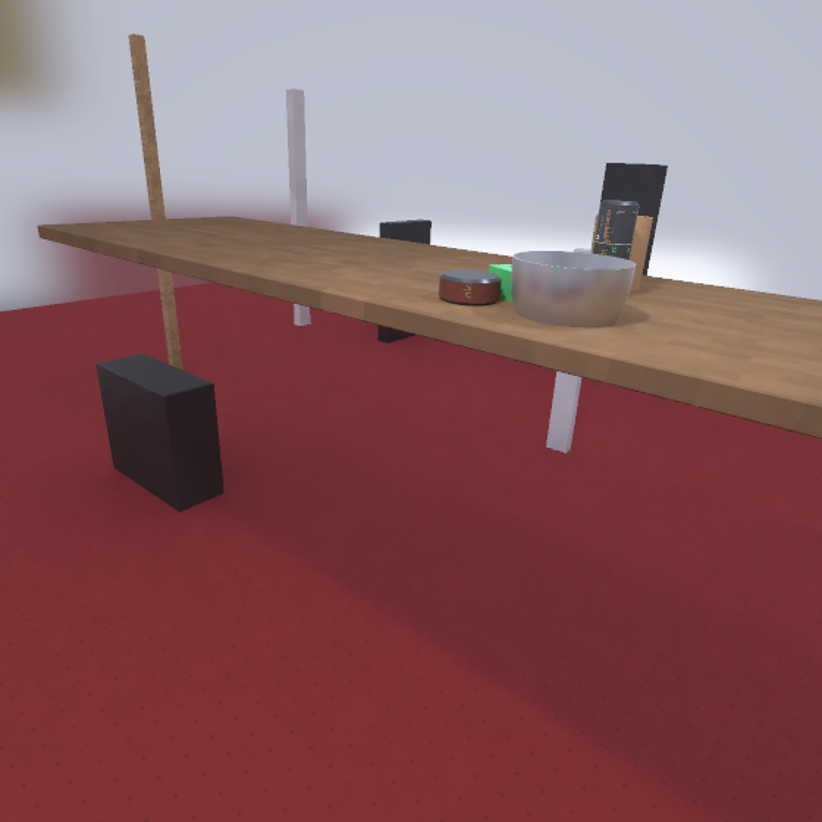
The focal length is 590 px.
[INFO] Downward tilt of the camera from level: 23 deg
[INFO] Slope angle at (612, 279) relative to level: 89 deg
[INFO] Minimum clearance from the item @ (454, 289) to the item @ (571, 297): 0.022 m
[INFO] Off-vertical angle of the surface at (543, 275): 1 deg
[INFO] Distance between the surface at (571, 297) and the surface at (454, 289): 0.166 m
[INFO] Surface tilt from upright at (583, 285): 2 deg
